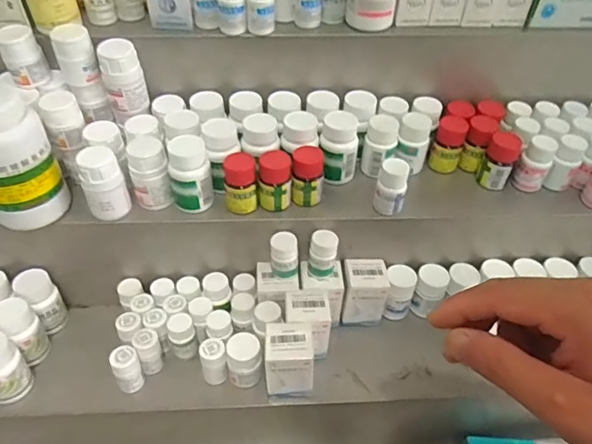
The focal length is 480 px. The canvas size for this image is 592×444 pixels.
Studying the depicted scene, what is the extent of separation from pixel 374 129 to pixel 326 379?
10.03 inches

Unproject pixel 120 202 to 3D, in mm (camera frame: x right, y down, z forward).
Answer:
(-163, -18, 441)

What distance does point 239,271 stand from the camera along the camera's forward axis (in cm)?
50.7

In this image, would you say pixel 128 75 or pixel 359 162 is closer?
pixel 128 75

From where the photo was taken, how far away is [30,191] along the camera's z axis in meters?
0.41

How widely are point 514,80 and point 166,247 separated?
0.42 metres

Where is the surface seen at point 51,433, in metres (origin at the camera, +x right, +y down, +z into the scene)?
(-0.255, 0.221, 0.497)

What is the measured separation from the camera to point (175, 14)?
441 millimetres

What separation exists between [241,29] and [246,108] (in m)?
0.07

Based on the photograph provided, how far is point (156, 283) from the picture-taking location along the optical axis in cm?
49.7

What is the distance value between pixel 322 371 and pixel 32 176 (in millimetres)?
325

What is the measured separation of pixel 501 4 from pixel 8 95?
1.474 ft

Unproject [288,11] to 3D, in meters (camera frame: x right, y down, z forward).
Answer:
(-0.007, -0.203, 0.458)

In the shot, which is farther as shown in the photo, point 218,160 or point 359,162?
point 359,162

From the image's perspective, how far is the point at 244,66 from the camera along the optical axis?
1.593ft

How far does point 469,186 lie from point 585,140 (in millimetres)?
117

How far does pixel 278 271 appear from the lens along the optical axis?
476 millimetres

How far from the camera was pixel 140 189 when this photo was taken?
1.468ft

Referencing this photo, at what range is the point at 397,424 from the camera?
0.51 metres

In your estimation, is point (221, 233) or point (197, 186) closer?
point (197, 186)

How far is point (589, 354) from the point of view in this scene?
22.1 centimetres
